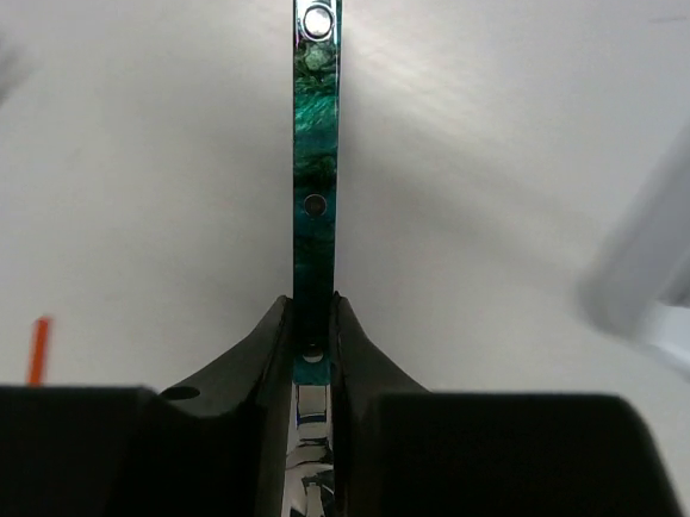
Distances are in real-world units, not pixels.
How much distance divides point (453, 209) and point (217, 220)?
0.086 meters

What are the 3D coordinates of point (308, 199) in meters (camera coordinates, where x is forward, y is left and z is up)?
(0.122, 0.010, 0.015)

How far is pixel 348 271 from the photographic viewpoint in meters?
0.176

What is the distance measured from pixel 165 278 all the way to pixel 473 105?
12.8 cm

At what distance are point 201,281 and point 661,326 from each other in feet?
0.586

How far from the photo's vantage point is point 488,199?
0.554ft

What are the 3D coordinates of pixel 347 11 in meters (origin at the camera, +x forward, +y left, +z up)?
(0.150, -0.001, 0.080)

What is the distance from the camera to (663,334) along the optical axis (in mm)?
184

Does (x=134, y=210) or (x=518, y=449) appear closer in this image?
(x=518, y=449)

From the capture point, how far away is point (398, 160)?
6.47 inches

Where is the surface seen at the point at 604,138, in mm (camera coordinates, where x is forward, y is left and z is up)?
(163, -90, 42)

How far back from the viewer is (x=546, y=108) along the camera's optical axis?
6.29 inches

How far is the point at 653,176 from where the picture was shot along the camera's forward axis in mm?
167

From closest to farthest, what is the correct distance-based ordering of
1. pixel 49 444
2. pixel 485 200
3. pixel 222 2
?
pixel 49 444 → pixel 222 2 → pixel 485 200

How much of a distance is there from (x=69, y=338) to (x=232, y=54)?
128 millimetres

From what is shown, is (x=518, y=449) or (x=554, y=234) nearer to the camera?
(x=518, y=449)

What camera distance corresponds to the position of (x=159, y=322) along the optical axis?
0.596 ft

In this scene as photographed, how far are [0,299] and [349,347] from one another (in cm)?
15.7

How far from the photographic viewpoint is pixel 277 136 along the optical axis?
161 mm

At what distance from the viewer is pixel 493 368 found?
19.0cm

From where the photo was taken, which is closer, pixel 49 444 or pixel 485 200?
pixel 49 444

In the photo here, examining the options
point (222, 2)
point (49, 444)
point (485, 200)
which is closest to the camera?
point (49, 444)

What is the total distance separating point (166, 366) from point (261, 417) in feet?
0.434
